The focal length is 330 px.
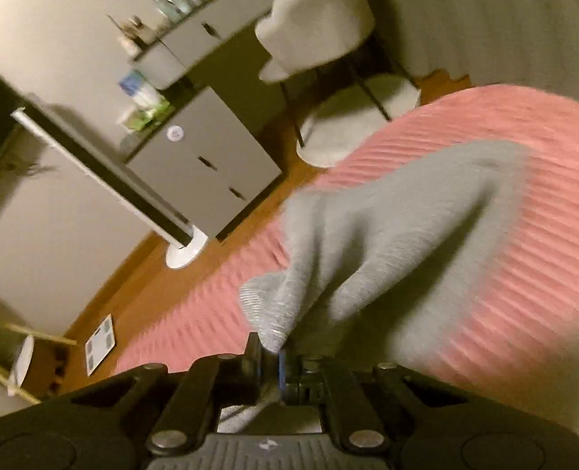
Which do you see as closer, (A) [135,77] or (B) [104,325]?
(A) [135,77]

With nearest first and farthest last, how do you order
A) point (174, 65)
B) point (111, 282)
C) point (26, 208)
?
1. point (174, 65)
2. point (26, 208)
3. point (111, 282)

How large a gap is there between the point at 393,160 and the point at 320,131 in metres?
1.087

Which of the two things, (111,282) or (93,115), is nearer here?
(93,115)

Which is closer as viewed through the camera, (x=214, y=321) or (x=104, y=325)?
(x=214, y=321)

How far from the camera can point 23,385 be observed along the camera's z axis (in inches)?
46.31

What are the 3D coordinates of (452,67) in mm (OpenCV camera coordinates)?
(634, -659, 1066)

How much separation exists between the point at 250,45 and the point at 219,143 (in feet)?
1.364

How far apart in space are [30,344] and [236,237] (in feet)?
4.134

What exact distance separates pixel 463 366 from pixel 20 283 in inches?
74.95

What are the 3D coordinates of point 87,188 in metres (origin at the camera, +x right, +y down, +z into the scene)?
(-0.929, -0.236, 1.337)

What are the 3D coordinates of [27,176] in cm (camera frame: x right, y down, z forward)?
(-119.2, -30.5, 117.2)

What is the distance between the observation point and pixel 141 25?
1073 millimetres

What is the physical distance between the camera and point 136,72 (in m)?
1.148

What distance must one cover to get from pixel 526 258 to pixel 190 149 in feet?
3.517

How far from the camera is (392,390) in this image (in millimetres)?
71

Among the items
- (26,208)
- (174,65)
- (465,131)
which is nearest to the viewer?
(465,131)

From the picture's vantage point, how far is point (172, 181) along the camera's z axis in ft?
3.669

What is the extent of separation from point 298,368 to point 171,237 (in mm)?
1348

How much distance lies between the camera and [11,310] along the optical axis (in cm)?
133.2

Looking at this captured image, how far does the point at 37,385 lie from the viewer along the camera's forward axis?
1.270m

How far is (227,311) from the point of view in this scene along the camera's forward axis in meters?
0.336

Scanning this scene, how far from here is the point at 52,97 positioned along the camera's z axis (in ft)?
3.413
